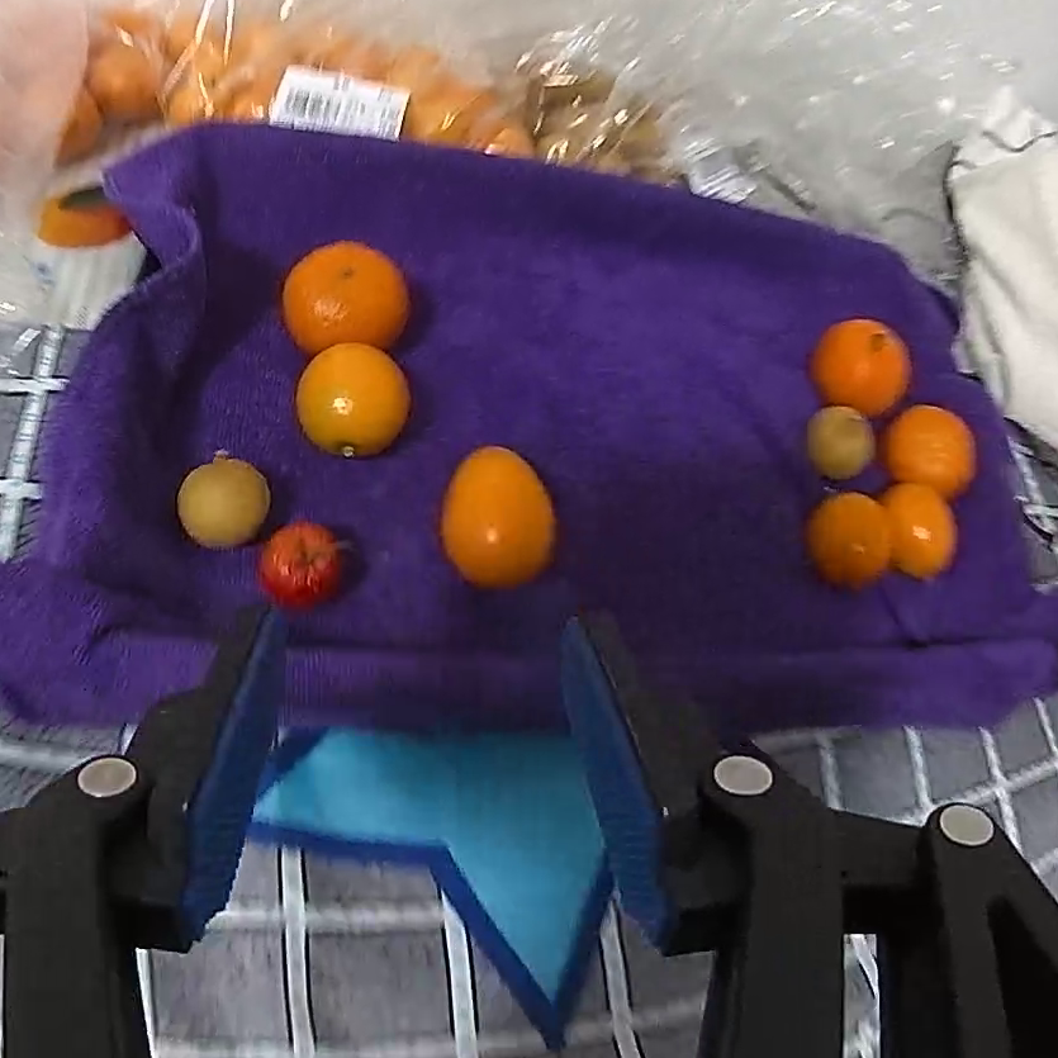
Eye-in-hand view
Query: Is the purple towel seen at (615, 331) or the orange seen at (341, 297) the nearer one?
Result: The orange.
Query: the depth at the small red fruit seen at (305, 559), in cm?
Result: Approx. 20.3cm.
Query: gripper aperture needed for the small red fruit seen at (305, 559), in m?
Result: Approx. 0.022m.
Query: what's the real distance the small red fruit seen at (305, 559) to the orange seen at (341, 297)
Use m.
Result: Approx. 0.087m.
